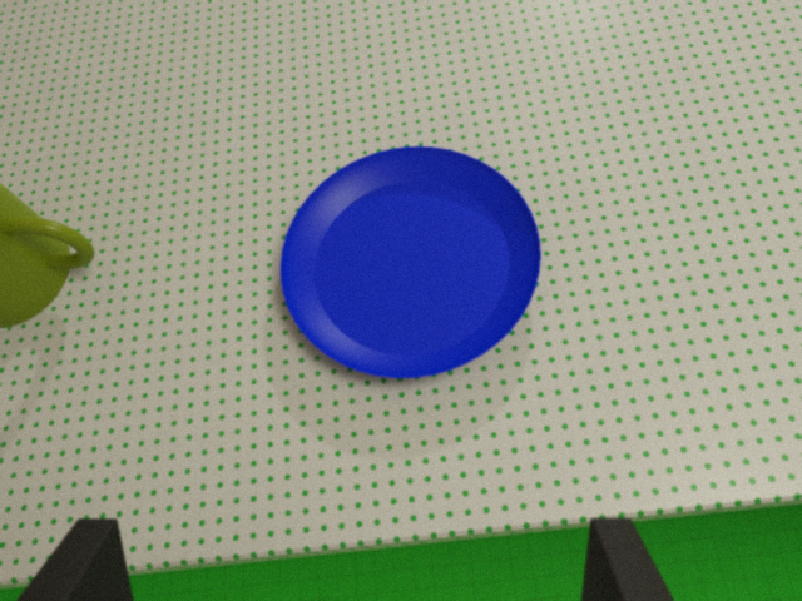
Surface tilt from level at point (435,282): 0 deg
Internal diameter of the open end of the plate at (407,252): 6.2 inches
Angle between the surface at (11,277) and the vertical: 0 deg
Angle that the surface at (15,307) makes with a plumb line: 0 deg
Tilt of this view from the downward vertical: 25 deg
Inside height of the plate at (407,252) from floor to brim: 0.5 inches
